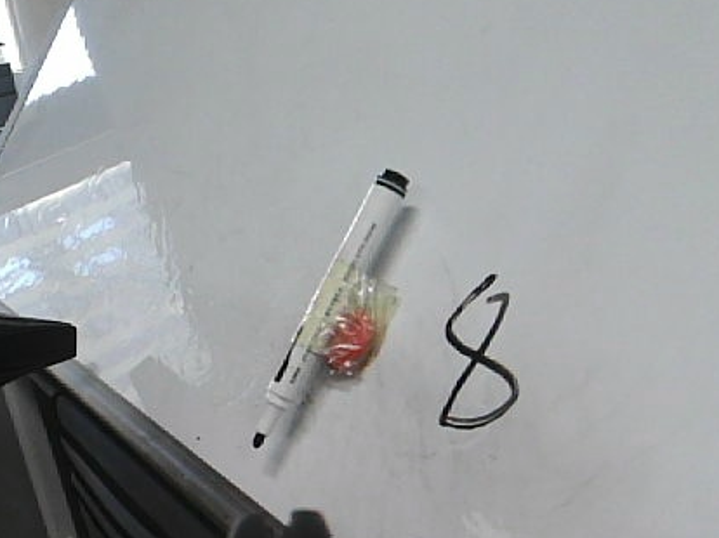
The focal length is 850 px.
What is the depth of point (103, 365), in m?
0.60
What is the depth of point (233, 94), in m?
0.57
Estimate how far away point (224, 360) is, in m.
0.48
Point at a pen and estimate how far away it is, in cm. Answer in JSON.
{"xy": [382, 202], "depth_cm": 40.1}
